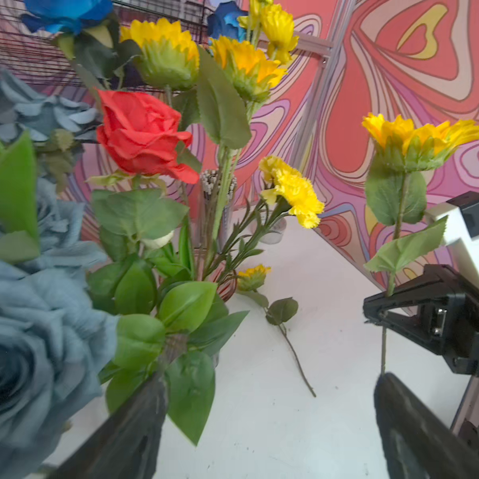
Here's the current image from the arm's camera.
<question>How far should I advance the hand so its fingertips are level with the low carnation at (294, 186)? No need to be exact. Don't use digits.</question>
<answer>two hundred six millimetres</answer>
<question>Going 70 millimetres along the direction the fingers point: short of the yellow sunflower at (424, 132) still? (yes/no)</question>
<answer>yes</answer>
<question>Is the yellow sunflower at (424, 132) located at the right of the gripper, in this picture? (yes/no)</question>
<answer>yes</answer>
<question>Left of the end effector or right of it, where's the low carnation at (294, 186)?</question>
<answer>right</answer>
<question>The yellow sunflower at (424, 132): how far above or below the gripper axis, as the wrist camera sees it? No need to be exact. Don't use digits.</question>
<answer>up by sixty-one millimetres</answer>
